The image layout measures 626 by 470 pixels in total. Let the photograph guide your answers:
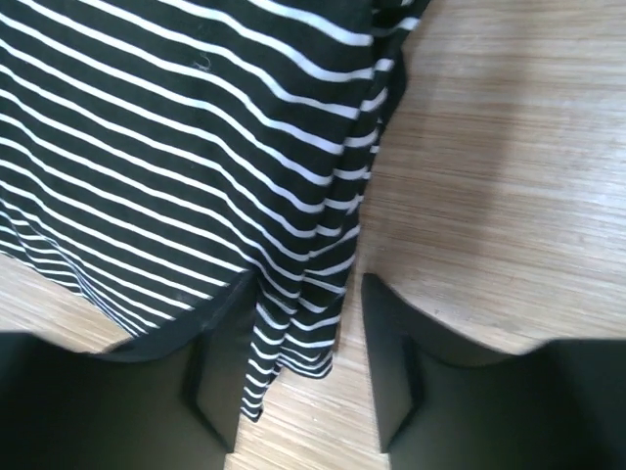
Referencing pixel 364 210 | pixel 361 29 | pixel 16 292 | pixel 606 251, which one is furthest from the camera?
pixel 16 292

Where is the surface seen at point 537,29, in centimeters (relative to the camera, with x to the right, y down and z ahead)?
(5.6, -5.2, 9.6)

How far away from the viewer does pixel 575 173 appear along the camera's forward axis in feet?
0.348

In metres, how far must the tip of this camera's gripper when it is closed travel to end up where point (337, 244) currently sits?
0.026

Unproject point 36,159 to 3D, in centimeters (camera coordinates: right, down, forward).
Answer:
(-12.7, -3.5, 17.4)

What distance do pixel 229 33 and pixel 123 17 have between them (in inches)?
1.78

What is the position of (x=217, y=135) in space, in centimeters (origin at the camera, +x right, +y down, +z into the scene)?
(-3.3, -3.4, 13.0)

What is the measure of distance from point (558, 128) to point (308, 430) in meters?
0.195

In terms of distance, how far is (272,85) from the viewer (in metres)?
0.104

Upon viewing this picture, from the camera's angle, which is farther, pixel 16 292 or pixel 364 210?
pixel 16 292

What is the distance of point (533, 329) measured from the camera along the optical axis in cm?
13.2

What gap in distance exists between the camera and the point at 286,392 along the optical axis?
0.212 m

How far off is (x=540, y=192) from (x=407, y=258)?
48mm

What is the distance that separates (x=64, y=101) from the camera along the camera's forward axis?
15.2 cm

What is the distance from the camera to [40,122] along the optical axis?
16.2cm

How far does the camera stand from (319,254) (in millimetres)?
131

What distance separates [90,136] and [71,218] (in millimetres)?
48

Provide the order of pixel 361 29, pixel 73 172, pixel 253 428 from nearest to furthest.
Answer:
pixel 361 29, pixel 73 172, pixel 253 428

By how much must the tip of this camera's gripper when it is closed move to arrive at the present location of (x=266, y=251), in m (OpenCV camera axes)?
(-0.014, -0.012, -0.017)

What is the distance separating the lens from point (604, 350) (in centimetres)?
3.4

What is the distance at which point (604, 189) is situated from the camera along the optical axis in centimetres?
10.5

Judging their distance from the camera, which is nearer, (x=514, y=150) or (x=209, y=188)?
(x=514, y=150)

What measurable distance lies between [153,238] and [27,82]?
0.264ft

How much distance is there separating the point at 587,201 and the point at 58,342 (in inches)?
14.85

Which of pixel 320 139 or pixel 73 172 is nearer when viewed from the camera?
pixel 320 139

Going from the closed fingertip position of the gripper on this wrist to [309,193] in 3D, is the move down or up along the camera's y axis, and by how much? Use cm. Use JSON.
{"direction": "up", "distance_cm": 3.0}

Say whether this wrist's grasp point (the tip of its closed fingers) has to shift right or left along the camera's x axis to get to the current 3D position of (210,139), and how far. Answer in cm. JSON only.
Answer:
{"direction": "left", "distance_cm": 3.3}
